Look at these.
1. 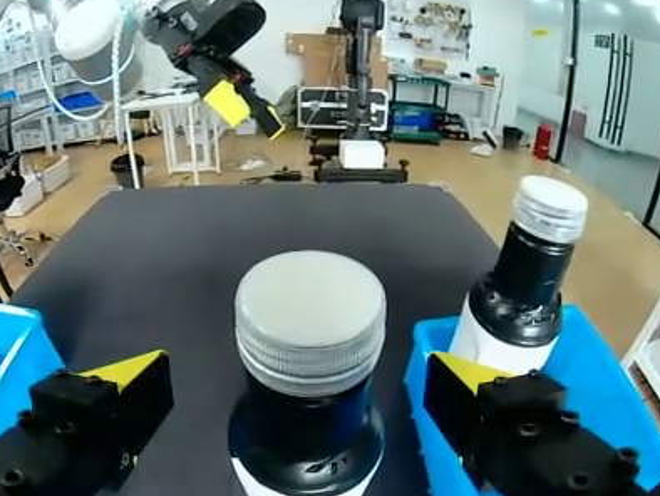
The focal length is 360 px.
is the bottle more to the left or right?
right
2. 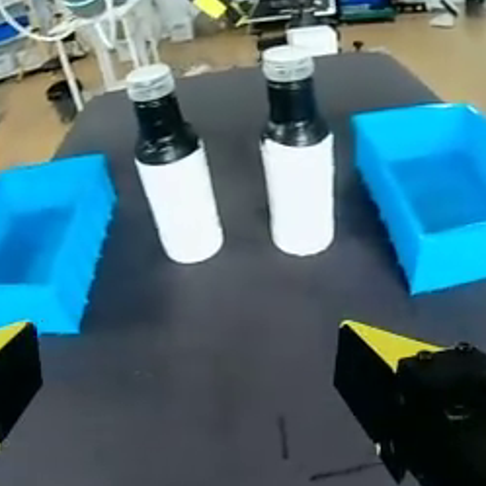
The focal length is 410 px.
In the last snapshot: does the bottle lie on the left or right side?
left
